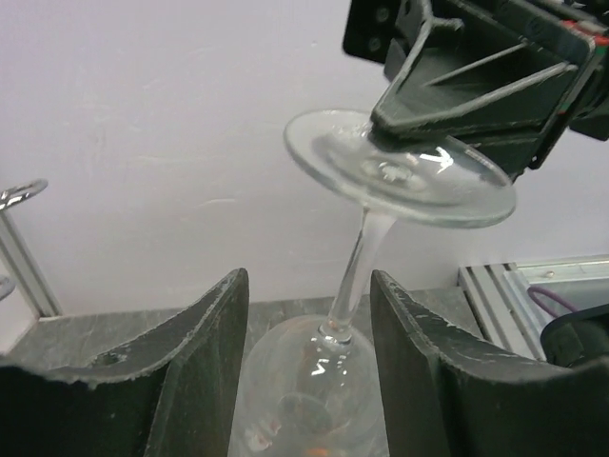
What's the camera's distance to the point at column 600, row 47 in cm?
Maybe 14.7 centimeters.
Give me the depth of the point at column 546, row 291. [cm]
Looks like 58.8 centimeters.
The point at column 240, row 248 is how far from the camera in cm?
About 66.5 centimeters from the camera.
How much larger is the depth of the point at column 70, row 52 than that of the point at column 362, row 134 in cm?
Close to 41.1 centimeters.
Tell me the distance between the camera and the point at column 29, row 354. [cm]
The point at column 29, row 354 sits about 63.0 centimeters away.
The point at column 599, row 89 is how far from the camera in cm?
It's 20.4 centimeters away.
